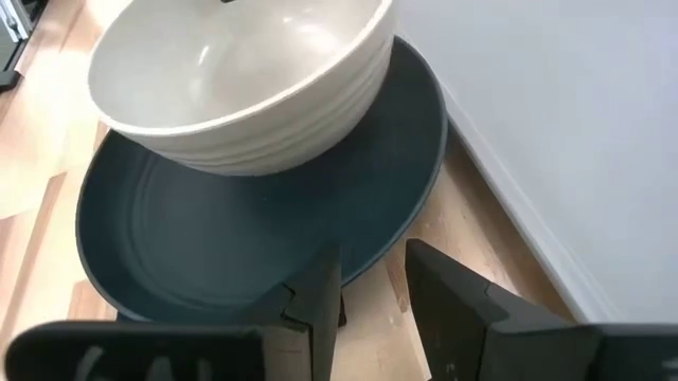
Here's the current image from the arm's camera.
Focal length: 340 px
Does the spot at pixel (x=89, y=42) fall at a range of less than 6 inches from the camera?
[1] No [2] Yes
1
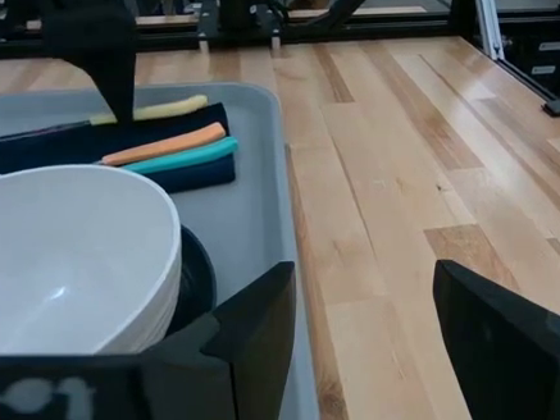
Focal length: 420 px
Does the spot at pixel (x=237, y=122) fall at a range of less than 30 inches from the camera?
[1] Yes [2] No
1
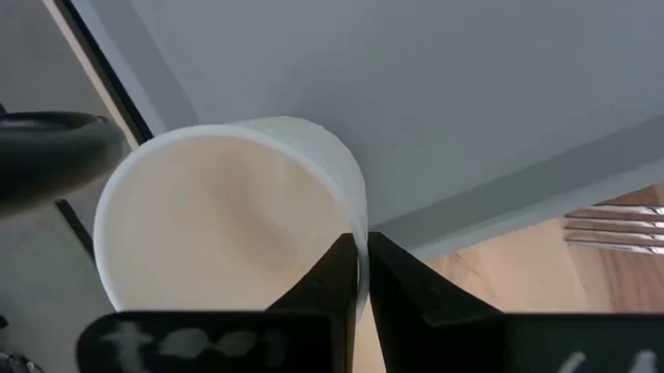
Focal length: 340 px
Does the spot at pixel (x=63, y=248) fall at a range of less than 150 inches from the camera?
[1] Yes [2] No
1
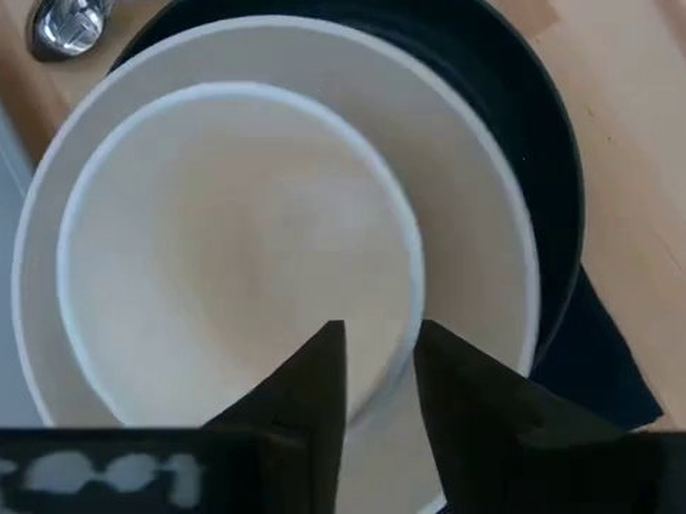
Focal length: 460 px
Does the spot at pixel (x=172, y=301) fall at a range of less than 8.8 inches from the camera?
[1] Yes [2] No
1
